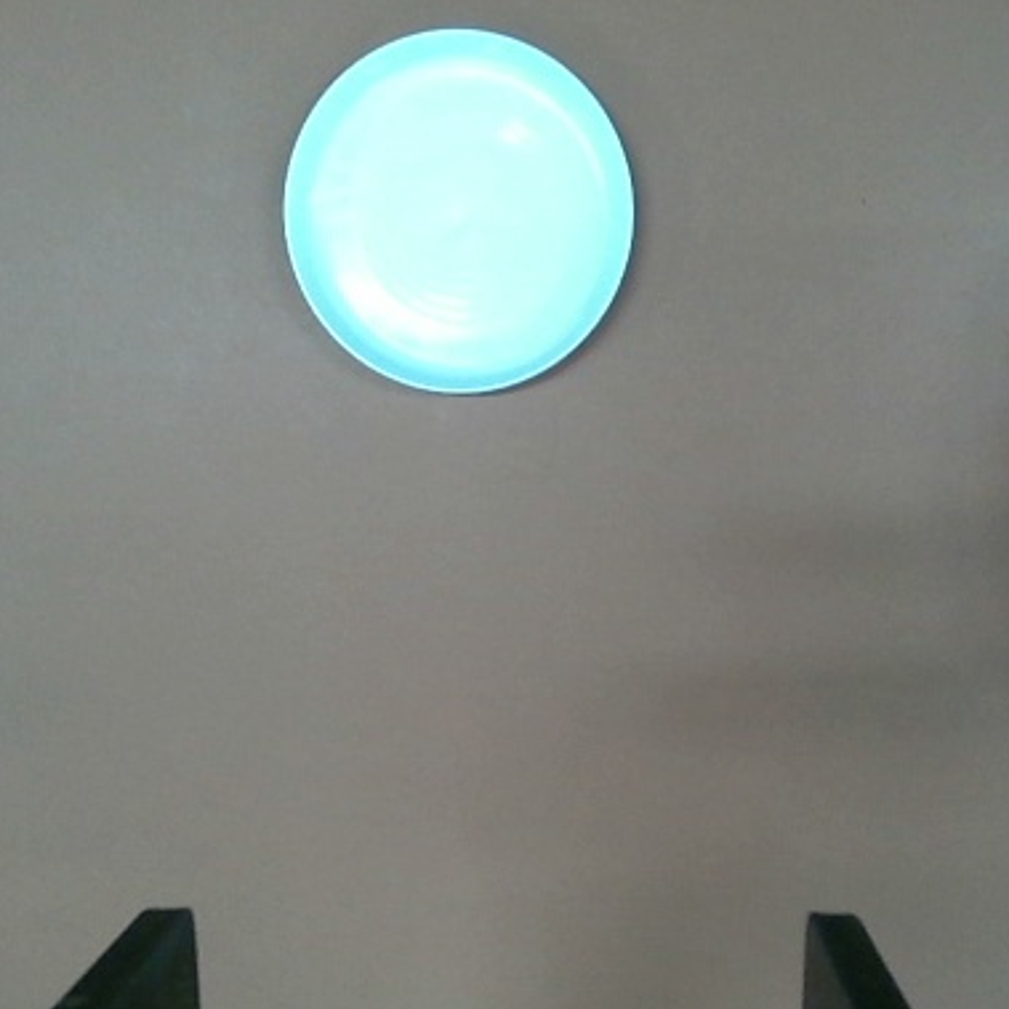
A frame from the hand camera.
width across the blue plate at (459, 185) (mm):
185
